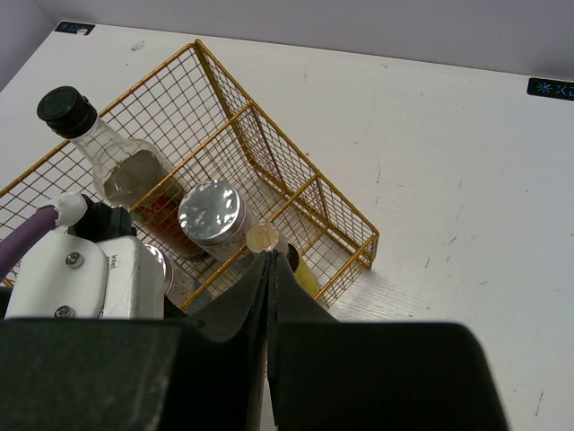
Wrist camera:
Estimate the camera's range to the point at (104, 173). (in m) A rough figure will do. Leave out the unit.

0.29

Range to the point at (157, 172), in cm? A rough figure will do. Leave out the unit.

31

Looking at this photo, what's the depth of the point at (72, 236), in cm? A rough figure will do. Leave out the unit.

13

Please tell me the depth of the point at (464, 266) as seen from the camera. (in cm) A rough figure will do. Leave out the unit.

42

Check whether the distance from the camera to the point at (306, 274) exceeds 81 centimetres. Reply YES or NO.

NO

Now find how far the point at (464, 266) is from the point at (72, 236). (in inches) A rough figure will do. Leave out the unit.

16

